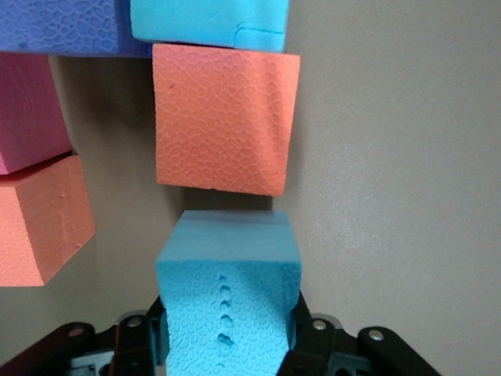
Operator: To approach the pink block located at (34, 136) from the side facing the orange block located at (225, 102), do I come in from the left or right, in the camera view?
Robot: Right.
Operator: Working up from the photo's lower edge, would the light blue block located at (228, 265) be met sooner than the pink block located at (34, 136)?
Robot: Yes.
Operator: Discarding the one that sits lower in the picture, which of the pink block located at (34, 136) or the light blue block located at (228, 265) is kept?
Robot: The pink block.
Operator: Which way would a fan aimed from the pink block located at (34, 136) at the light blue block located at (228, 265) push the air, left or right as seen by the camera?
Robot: Right.
